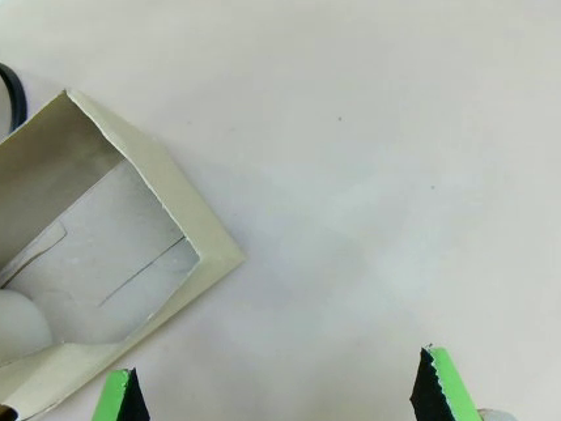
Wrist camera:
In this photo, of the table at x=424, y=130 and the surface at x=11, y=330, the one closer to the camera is the surface at x=11, y=330.
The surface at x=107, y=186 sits 25.2 centimeters from the camera.
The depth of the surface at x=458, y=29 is 24.9 centimeters.
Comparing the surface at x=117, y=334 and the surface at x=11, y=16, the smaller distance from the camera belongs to the surface at x=117, y=334.
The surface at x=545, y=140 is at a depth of 23.6 centimeters.
